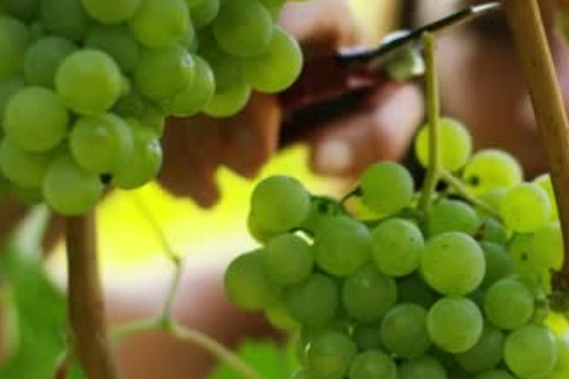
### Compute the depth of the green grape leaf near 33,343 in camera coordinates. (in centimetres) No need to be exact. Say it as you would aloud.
Sixty-nine centimetres.

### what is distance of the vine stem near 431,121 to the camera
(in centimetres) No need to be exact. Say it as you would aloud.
Fifty centimetres.

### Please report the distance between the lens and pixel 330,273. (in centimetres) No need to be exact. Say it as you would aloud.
Fifty-one centimetres.

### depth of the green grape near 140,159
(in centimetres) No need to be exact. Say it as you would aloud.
Forty-five centimetres.

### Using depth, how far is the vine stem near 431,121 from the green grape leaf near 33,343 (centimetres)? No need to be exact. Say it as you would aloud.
Twenty-four centimetres.

